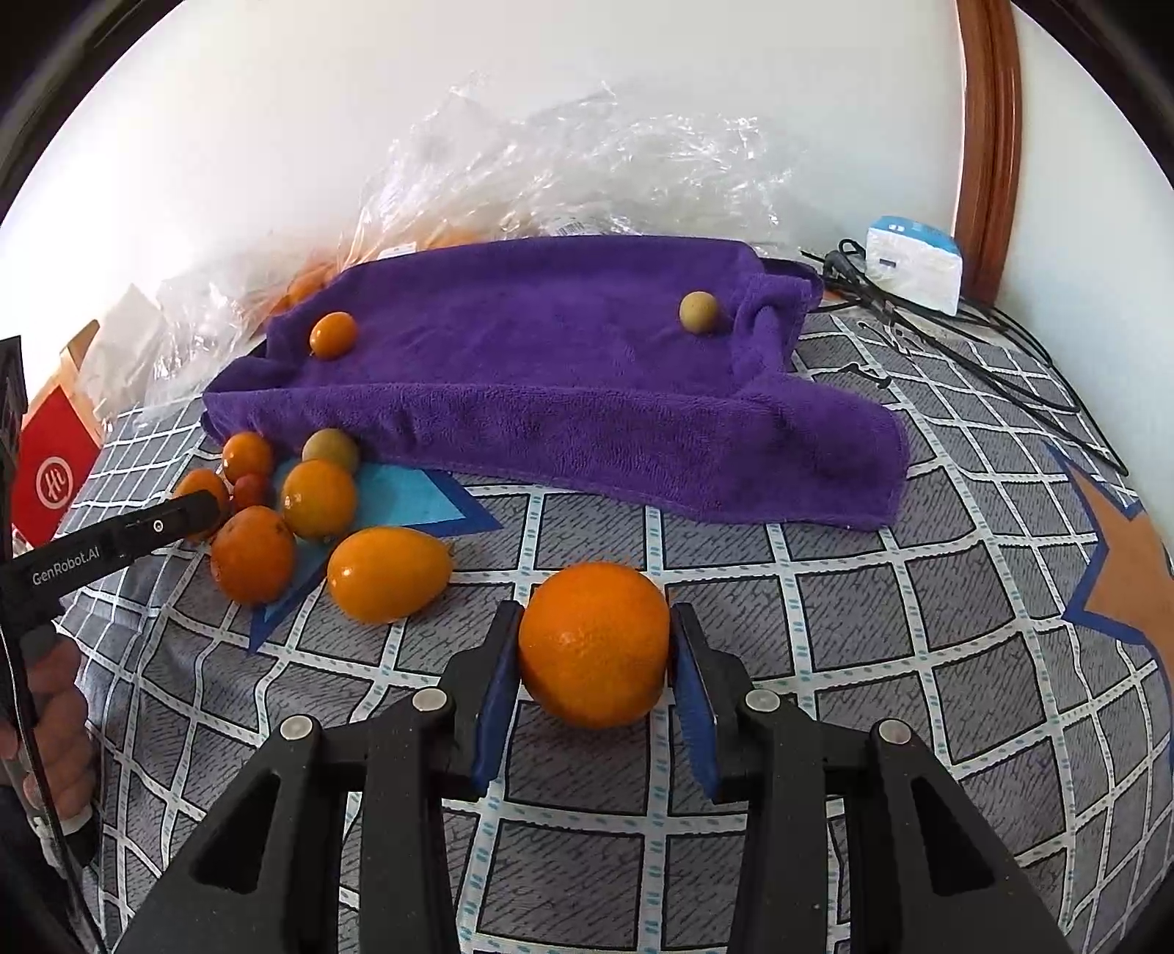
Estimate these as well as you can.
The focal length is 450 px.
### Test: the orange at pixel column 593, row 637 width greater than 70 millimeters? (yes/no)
No

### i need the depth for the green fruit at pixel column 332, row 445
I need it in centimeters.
Its depth is about 17.4 centimeters.

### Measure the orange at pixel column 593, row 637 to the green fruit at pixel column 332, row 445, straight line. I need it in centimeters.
I get 14.9 centimeters.

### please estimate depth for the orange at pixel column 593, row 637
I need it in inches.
The orange at pixel column 593, row 637 sits about 3.8 inches away.

